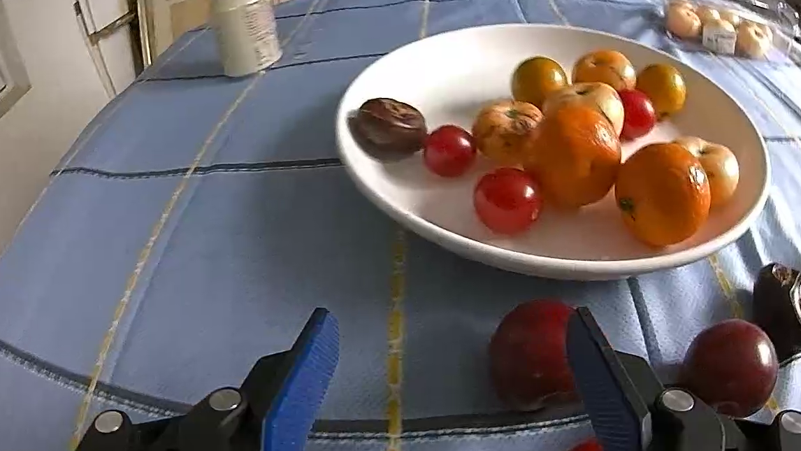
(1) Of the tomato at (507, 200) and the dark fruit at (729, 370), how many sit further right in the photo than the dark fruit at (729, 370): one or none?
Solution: none
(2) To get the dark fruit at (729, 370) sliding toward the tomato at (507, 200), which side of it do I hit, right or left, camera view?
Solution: right
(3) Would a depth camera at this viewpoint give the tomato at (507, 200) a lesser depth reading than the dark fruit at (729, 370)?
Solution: no
